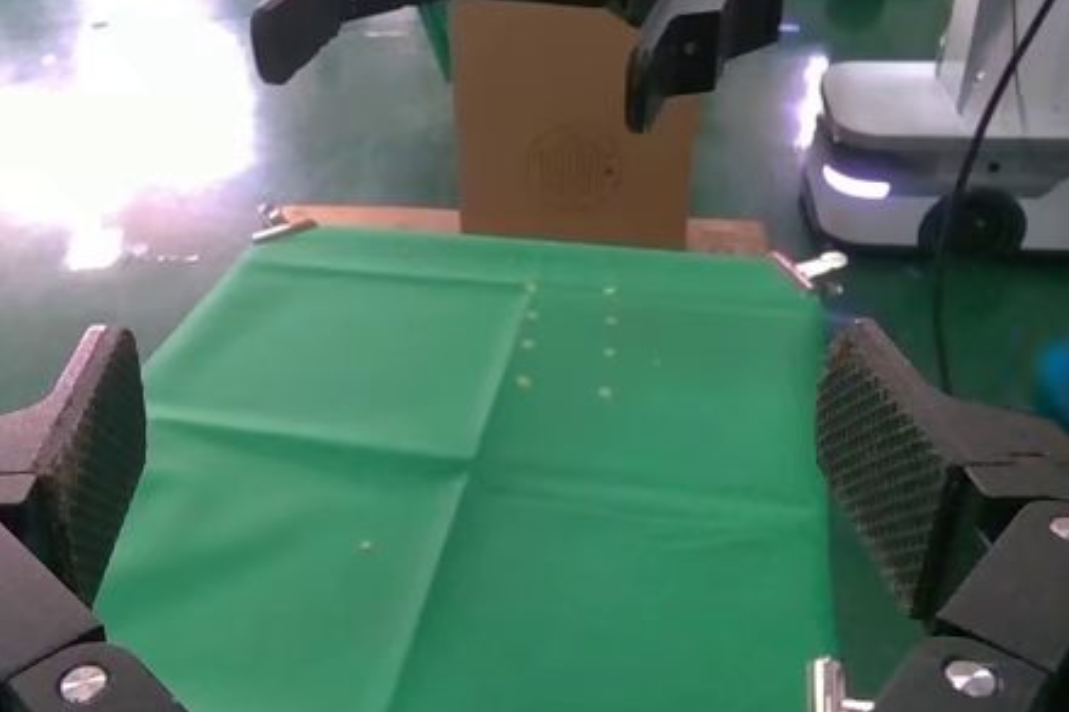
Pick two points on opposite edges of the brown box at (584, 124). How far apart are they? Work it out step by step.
Real span ≈ 39.3 cm
Opposite edges: (458, 113), (696, 134)
Apparent span = √((696 − 458)² + (134 − 113)²) = 239 px
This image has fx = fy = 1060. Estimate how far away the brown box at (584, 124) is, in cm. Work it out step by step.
Distance = focal length × real span ÷ apparent span = 1060 × 39.3 ÷ 239 = 174.3 cm
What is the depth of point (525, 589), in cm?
72.1
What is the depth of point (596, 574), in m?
0.730
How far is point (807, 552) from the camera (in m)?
0.734
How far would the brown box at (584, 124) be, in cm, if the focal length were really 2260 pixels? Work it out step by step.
Distance = focal length × real span ÷ apparent span = 2260 × 39.3 ÷ 239 = 371.6 cm
